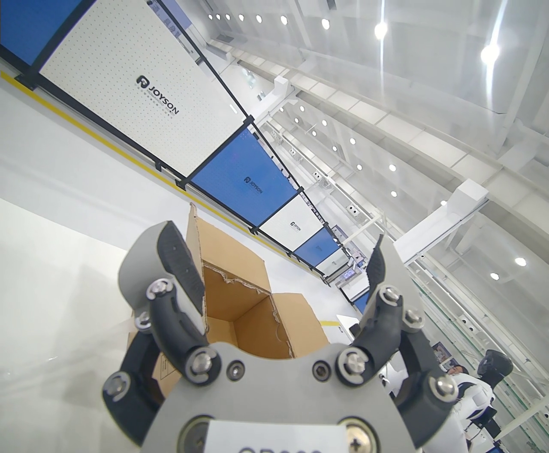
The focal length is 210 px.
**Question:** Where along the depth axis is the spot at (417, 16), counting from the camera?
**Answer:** 5.08 m

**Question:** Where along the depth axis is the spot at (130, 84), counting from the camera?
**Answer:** 1.61 m

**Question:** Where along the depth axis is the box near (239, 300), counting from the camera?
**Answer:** 0.56 m

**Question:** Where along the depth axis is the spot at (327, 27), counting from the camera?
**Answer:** 7.22 m

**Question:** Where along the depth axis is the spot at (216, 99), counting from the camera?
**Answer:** 1.99 m

